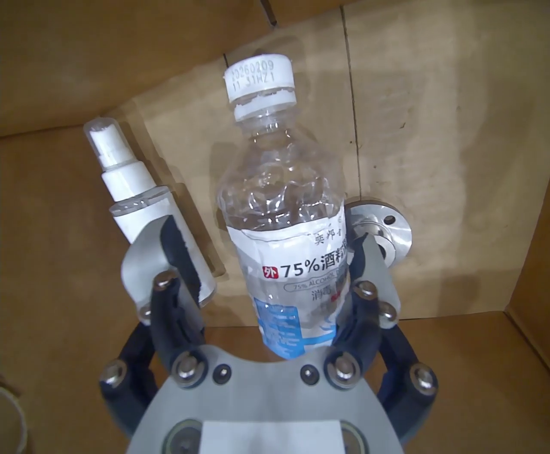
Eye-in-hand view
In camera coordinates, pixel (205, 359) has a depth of 2.4in.
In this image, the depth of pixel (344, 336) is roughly 2.8in.
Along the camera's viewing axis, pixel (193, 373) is 2.2in out.
